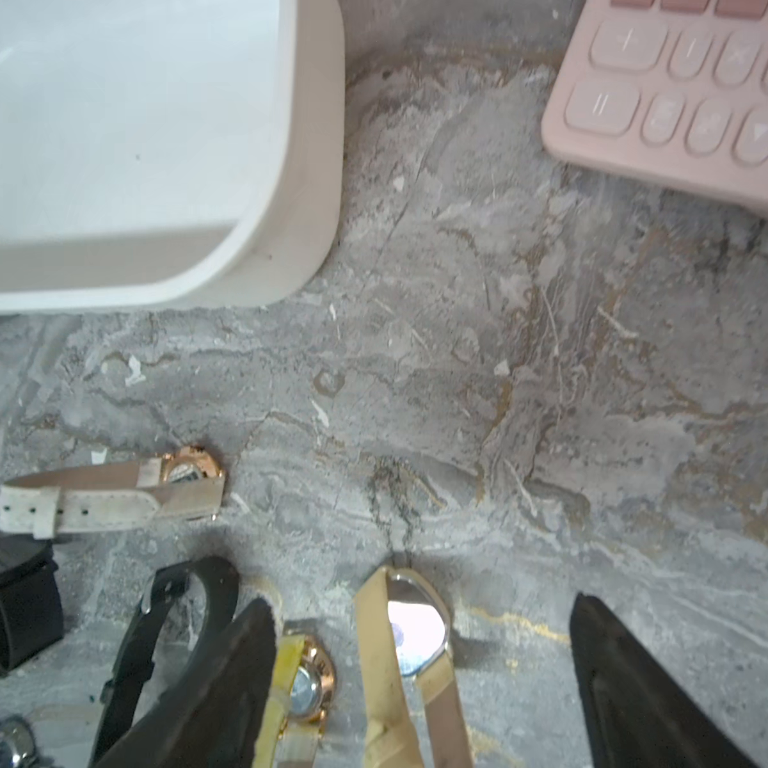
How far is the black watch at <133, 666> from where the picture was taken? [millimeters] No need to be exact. 188 mm
